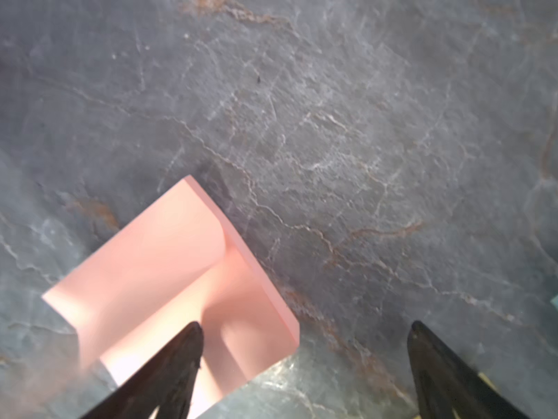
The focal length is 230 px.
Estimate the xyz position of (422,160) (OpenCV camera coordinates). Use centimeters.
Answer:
(5.9, -1.9, 8.9)

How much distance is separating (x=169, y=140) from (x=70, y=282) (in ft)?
0.240

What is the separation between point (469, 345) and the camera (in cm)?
9.1

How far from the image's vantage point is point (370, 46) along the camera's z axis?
0.090 metres

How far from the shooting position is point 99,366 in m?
0.120

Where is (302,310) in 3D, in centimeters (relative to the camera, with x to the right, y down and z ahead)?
(1.1, 4.1, 10.2)

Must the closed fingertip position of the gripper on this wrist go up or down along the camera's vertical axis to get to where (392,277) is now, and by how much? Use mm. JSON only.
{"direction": "up", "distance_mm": 22}

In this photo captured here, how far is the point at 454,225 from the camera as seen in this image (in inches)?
3.50

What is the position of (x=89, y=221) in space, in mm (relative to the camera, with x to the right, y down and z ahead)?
(-85, 5, 116)

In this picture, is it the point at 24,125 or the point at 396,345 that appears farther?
the point at 24,125

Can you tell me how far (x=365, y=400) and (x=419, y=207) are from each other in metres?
0.081

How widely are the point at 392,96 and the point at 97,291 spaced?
0.482ft

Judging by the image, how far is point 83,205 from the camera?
0.116 meters

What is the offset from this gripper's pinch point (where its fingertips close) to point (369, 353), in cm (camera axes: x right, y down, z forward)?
(2.9, 0.9, 0.2)

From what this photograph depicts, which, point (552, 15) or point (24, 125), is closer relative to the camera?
point (552, 15)

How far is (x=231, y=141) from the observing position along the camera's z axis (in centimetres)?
10.2

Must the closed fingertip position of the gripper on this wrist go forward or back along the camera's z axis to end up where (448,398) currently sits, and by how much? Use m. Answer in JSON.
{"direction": "back", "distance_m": 0.029}

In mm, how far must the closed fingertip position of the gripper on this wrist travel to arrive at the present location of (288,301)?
14

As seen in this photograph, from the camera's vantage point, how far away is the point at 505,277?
8.7 centimetres

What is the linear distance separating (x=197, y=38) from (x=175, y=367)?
118mm

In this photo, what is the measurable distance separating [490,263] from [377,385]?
0.221 ft

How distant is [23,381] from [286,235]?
14.4 cm

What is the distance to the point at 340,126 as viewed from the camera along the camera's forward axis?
0.309 ft

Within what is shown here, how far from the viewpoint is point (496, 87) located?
83 mm

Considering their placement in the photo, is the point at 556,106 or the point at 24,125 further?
the point at 24,125
